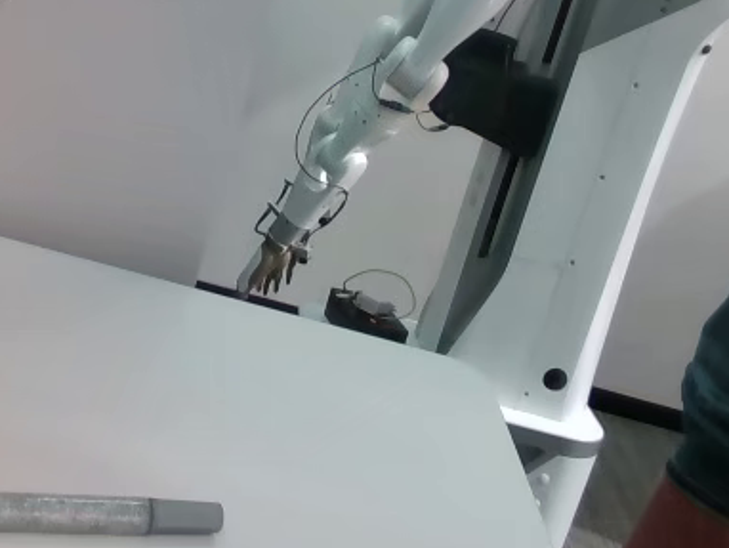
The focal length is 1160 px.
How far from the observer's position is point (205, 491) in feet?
1.727

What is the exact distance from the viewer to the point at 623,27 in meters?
1.943

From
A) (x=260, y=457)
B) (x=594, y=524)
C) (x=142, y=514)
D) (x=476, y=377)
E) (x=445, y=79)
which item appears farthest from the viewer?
(x=594, y=524)

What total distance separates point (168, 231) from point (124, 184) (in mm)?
47

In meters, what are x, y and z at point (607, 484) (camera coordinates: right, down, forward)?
(0.565, 0.489, 2.810)

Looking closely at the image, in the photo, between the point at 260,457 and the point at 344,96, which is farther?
the point at 344,96

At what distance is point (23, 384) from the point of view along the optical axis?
570mm

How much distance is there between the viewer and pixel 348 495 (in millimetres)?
564

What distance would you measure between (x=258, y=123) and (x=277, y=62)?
14.6 cm

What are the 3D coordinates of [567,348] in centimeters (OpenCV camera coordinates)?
(35.5, 13.0, 208.5)

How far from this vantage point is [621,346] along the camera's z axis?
10.135 ft

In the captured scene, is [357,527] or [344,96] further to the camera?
[344,96]

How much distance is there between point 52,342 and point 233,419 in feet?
0.362

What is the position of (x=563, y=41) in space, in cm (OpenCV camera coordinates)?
(33.8, -39.6, 198.3)

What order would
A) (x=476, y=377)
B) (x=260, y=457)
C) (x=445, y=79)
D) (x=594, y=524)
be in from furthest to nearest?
1. (x=594, y=524)
2. (x=445, y=79)
3. (x=476, y=377)
4. (x=260, y=457)

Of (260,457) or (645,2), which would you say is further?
(645,2)

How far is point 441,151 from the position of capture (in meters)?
2.706

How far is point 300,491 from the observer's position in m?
0.554

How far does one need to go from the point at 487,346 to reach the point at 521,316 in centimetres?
8.6

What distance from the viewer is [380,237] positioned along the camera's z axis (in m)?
2.765

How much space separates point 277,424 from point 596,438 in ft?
5.272

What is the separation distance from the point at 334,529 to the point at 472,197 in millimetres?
1661

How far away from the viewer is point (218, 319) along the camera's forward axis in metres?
0.729
